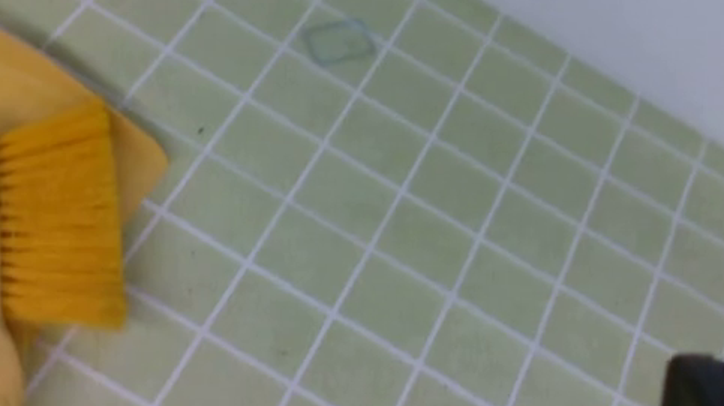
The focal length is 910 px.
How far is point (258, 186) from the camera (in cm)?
46.9
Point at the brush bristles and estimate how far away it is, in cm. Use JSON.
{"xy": [62, 234], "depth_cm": 42.6}
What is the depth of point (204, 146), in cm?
47.0
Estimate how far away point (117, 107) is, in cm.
46.6
